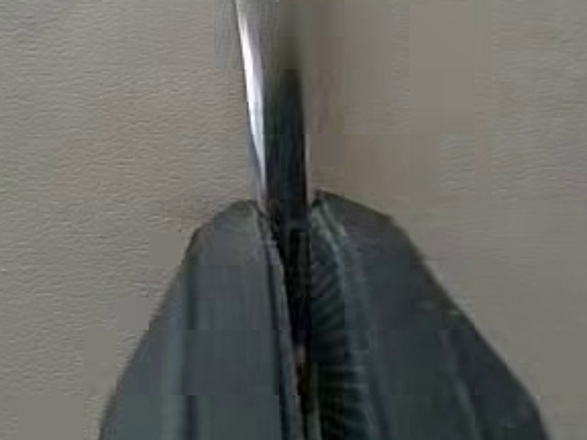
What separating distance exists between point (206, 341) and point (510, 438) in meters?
0.03

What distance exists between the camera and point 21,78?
0.10 m

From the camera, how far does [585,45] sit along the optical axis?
0.364ft

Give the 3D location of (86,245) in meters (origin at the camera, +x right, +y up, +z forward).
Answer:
(-0.027, -0.003, 0.104)

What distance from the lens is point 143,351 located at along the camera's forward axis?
0.07 meters

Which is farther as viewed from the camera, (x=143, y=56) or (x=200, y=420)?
(x=143, y=56)

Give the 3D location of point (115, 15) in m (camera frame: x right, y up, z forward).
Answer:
(-0.024, 0.027, 0.104)

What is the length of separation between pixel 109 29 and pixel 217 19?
0.048ft

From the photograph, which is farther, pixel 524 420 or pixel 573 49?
pixel 573 49

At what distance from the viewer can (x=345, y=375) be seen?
7.3 cm

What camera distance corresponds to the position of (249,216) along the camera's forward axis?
9.4cm

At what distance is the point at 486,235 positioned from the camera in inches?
4.24

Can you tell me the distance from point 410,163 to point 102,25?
1.75 inches

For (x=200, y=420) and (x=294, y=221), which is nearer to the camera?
(x=200, y=420)

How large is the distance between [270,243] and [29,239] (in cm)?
3.5

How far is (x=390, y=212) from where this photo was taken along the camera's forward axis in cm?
10.5

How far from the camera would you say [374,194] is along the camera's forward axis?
105 millimetres

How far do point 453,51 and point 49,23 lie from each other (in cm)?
5.4

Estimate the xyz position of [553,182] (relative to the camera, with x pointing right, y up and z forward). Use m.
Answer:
(0.034, 0.005, 0.110)

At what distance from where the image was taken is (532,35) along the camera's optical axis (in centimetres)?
11.0
